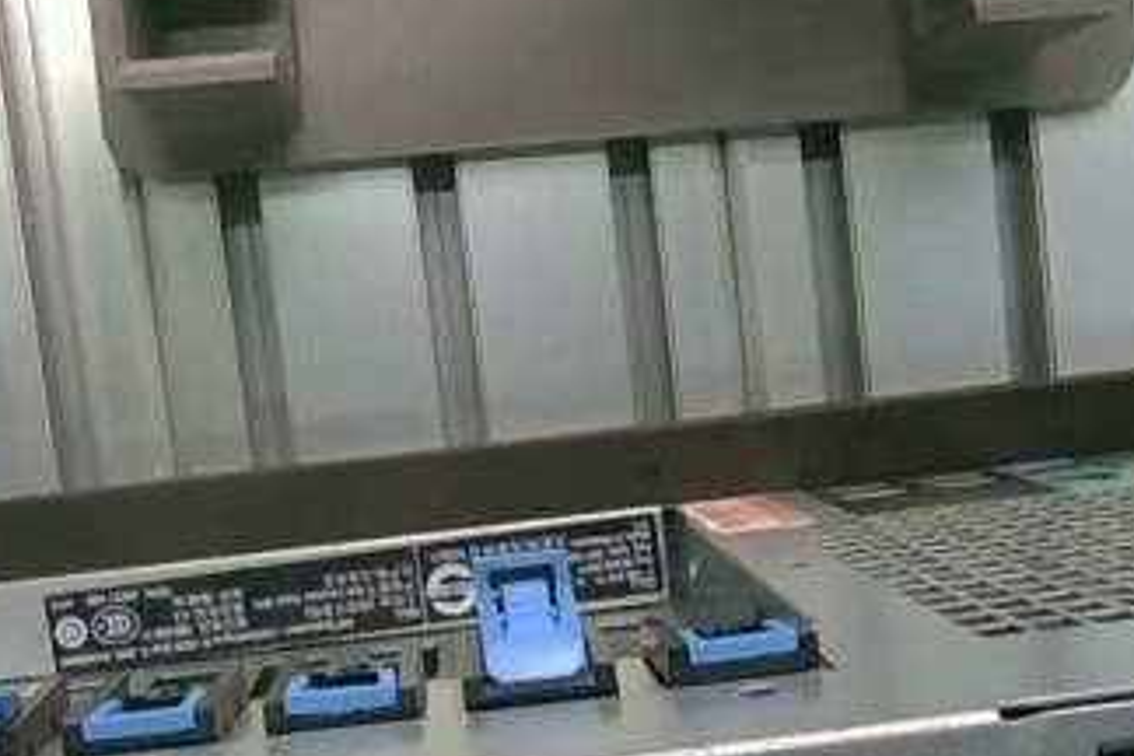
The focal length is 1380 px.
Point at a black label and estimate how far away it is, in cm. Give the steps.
Pixel: (369, 589)
Endpoints: (50, 634), (658, 554)
Size in pixels = √((658 - 50)² + (634 - 554)²) = 613 px
Actual size ≈ 11.9 cm
Depth = focal length · actual size / size in pixels = 1380 · 11.9 / 613 = 26.8 cm
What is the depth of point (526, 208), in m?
0.28
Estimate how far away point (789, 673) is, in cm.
13.9
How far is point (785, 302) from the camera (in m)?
0.28
